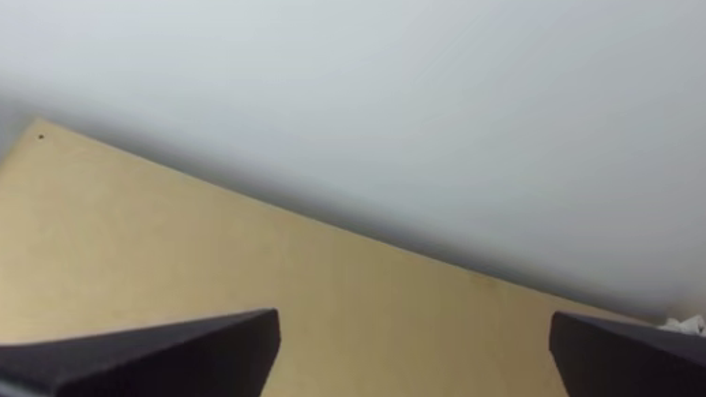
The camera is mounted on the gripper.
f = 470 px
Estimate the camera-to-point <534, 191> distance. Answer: Somewhere near 66.5 centimetres.
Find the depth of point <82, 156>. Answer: Roughly 45.6 centimetres from the viewpoint.
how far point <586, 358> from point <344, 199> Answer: About 59.8 centimetres.
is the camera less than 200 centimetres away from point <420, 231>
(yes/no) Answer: Yes.
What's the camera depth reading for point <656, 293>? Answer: Roughly 84.4 centimetres from the viewpoint.
